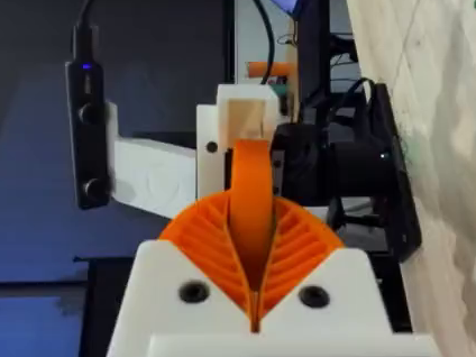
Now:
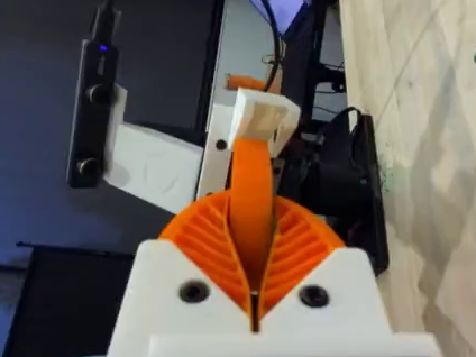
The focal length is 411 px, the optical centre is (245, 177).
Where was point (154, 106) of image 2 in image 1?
[181, 106]
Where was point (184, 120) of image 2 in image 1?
hidden
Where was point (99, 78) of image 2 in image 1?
[87, 97]
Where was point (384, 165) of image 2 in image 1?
[404, 135]
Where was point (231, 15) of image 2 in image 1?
[242, 1]
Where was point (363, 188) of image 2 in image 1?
[384, 162]
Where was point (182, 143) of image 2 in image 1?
[178, 149]
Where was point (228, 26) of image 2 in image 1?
[241, 12]
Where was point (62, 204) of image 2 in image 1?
[109, 215]
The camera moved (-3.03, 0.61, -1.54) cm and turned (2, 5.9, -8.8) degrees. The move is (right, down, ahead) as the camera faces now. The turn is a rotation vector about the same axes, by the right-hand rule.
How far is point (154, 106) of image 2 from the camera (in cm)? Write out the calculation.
Same point in image 1: (181, 106)
Lens distortion: small
With the camera's turn undone = (181, 106) rotated by (-2, -5.9, 8.8) degrees = (148, 107)
Shift in x = 148 - 154 = -6 px, too small to triangulate
Depth ≈ 233.0 cm
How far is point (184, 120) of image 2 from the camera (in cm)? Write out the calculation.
Same point in image 1: hidden, so can't triangulate
Depth ≈ 232.5 cm
